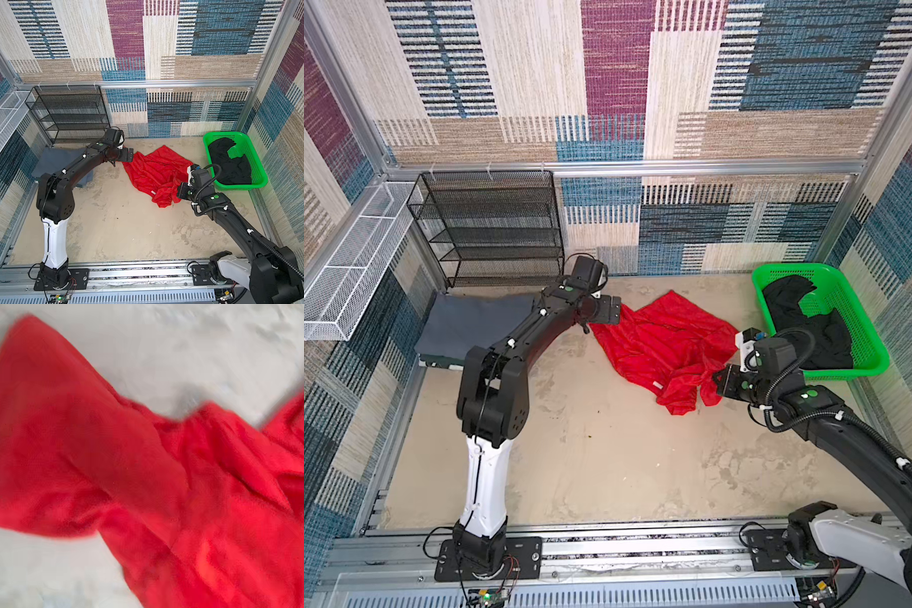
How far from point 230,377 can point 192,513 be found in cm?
11.2

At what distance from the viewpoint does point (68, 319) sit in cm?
25.2

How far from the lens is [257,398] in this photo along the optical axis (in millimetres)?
242

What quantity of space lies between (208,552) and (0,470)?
0.155 metres

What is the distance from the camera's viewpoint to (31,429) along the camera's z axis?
0.223 m

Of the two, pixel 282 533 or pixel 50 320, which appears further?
pixel 50 320

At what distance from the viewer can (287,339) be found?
0.255 m

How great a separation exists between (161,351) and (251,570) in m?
0.172

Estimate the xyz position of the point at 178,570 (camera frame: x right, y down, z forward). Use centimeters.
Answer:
(1.9, 7.6, 20.8)

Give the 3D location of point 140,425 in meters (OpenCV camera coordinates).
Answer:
(-0.008, -0.021, 0.221)

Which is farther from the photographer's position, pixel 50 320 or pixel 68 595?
pixel 50 320

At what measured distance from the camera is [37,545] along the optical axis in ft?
0.692

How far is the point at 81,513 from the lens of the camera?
21.3 centimetres

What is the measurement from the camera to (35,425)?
0.223 metres

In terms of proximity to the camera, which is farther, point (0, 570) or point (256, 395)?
point (256, 395)

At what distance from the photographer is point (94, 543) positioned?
0.696 feet

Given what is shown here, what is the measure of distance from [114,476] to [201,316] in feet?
0.488

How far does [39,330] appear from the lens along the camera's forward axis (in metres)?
0.239

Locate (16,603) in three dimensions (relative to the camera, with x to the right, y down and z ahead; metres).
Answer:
(-0.089, 0.092, 0.202)

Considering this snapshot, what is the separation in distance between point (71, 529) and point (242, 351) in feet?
0.622

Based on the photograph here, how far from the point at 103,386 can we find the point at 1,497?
103mm
